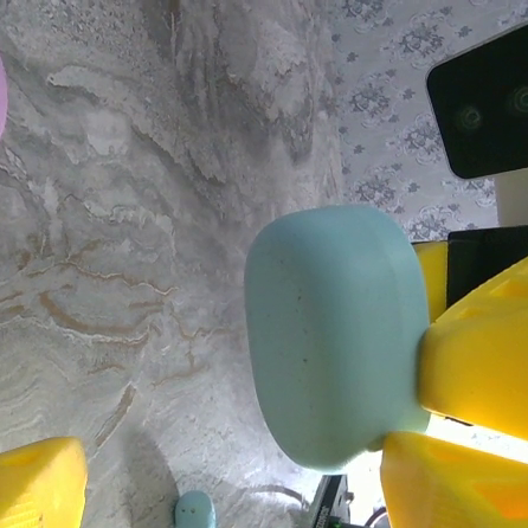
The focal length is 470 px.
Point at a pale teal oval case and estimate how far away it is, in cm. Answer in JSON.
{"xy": [334, 287], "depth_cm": 8.8}
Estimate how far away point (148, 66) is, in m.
0.176
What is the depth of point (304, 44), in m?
0.407
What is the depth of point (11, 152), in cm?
11.7
